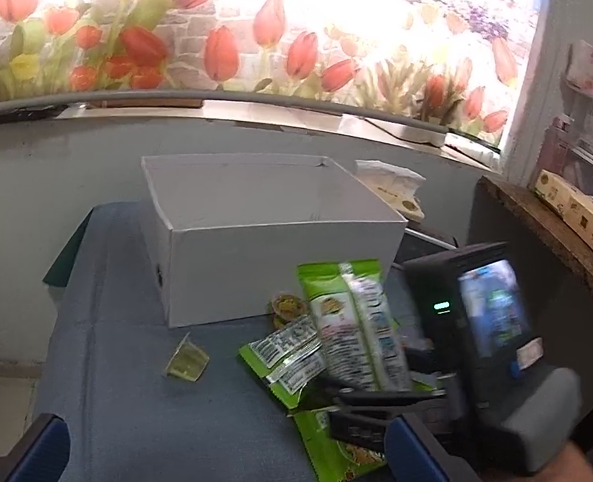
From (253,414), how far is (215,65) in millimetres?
548

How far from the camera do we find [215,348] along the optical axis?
1.222ft

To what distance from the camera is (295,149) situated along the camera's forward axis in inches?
29.09

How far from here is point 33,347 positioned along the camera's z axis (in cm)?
80.1

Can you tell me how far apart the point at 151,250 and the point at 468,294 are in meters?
0.382

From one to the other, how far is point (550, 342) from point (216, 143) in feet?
4.567

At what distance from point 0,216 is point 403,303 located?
30.10 inches

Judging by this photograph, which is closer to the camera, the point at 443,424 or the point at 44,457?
the point at 44,457

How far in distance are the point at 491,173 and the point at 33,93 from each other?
100.9 centimetres

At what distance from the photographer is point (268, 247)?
382 mm

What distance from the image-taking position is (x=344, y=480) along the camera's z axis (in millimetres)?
271

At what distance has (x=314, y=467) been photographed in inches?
11.06

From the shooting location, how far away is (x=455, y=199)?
901 mm

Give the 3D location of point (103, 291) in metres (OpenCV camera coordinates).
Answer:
(-0.224, 0.055, 0.404)

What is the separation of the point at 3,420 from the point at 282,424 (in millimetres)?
900

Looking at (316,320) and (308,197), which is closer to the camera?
(316,320)

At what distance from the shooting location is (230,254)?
0.365 m

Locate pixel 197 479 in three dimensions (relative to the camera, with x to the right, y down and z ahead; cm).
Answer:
(-7.3, 18.4, 24.9)

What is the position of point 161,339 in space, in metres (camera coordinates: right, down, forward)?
(-0.138, 0.099, 0.365)

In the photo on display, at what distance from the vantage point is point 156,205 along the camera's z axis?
0.361 m

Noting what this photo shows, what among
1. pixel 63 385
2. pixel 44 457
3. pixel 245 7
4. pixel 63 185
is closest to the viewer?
pixel 44 457

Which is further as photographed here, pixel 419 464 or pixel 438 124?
pixel 438 124

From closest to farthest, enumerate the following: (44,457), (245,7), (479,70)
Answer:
(44,457), (245,7), (479,70)
